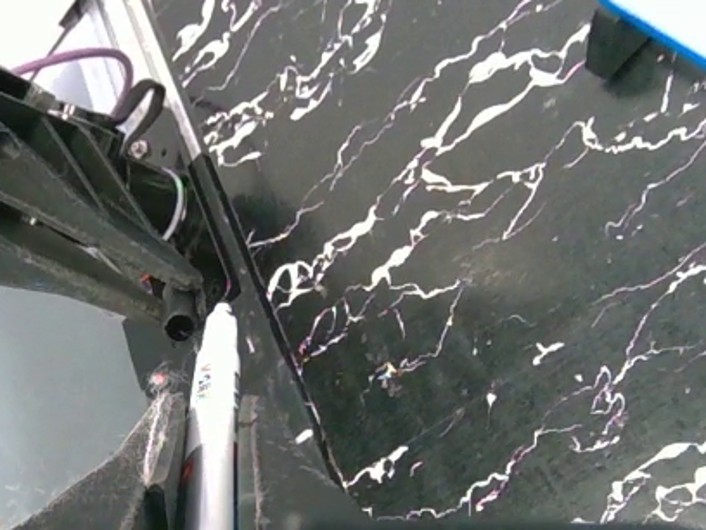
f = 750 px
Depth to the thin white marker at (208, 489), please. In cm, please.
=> 10.6 cm from the camera.
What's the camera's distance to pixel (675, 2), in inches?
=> Approximately 12.8 in.
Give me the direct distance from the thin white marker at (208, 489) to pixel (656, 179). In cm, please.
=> It's about 30.1 cm.
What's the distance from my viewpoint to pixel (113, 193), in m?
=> 0.268 m from the camera.
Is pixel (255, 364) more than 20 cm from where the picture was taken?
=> Yes.
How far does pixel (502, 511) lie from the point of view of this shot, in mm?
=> I'd say 352 mm.
